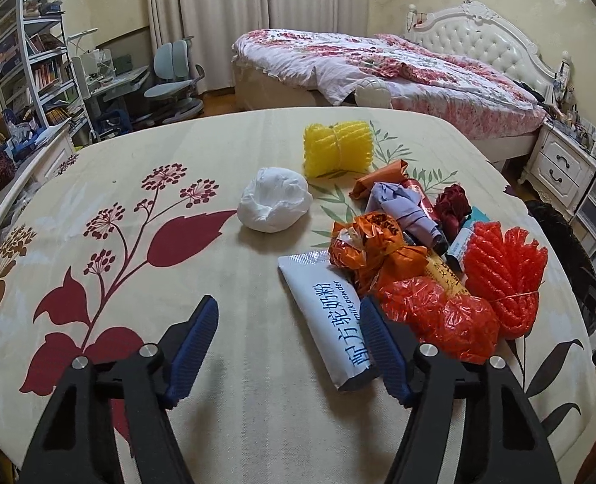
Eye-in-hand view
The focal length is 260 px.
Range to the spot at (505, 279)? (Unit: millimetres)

112 millimeters

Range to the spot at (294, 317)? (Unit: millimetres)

147 millimeters

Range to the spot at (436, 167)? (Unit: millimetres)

258 millimeters

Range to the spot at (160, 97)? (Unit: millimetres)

1651 millimeters

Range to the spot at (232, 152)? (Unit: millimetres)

277 millimeters

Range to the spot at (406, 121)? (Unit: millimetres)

344 millimeters

